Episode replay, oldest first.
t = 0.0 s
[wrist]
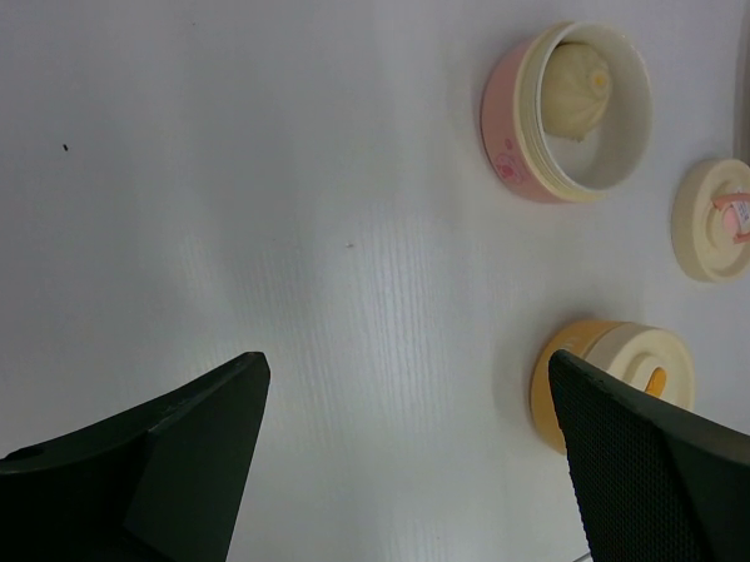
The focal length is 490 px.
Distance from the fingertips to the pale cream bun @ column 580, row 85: 25.2 cm.
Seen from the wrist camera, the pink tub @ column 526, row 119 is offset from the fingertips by 7.3 cm right.
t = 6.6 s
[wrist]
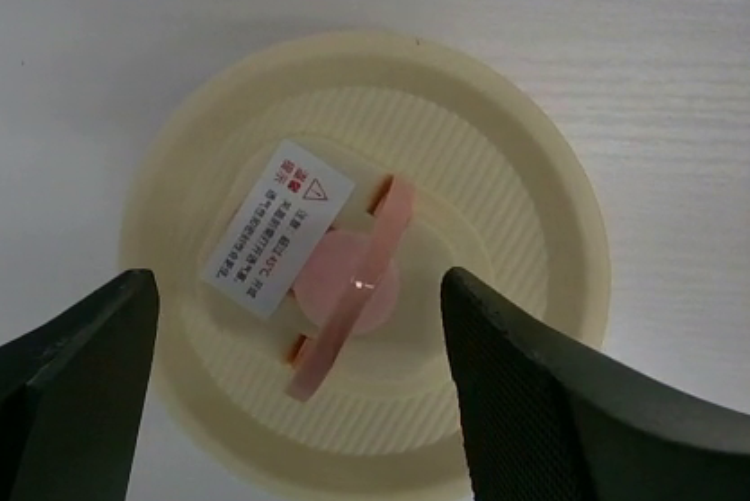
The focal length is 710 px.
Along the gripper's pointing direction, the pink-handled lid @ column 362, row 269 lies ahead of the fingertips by 0.9 cm.
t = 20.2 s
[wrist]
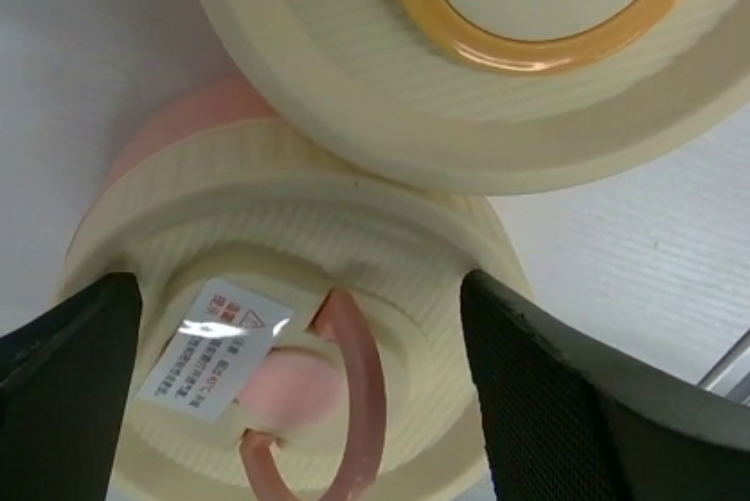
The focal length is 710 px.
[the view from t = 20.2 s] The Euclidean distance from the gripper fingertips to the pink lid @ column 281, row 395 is 2.8 cm.
